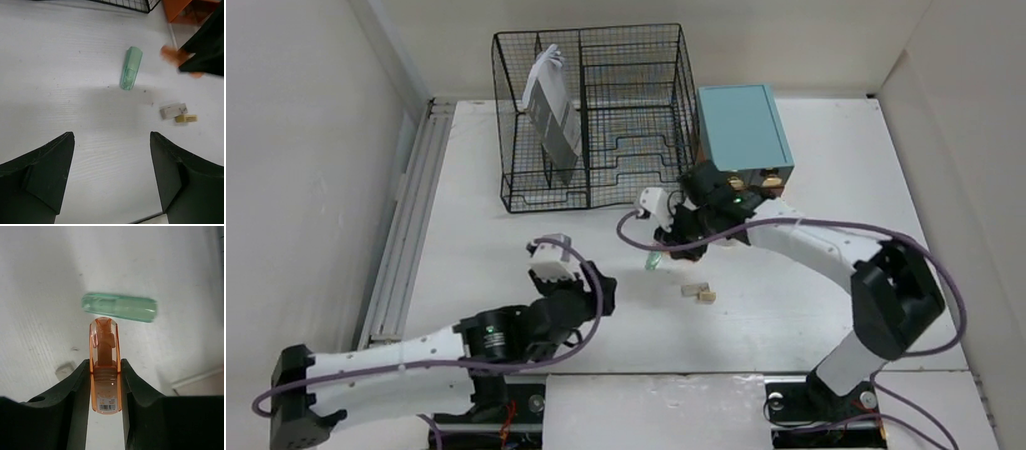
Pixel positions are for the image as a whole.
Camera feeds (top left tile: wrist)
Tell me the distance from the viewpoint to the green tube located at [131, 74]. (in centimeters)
32.0
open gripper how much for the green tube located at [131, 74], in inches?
1.1
